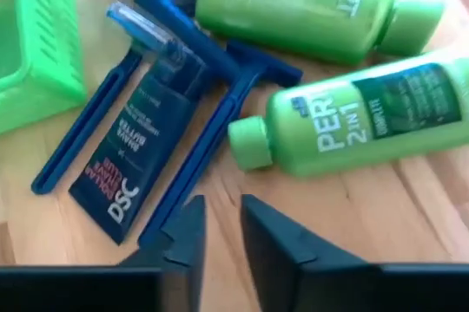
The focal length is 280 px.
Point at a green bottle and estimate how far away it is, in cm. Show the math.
Pixel: (330, 29)
Opposite edges: (214, 32), (432, 32)
Size in the image = 432 − 214 = 218 px
True size ≈ 8.9 cm
Depth = focal length × true size / size in the image = 280 × 8.9 / 218 = 11.4 cm
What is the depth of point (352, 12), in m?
0.111
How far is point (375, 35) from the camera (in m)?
0.112
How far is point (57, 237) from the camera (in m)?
0.162
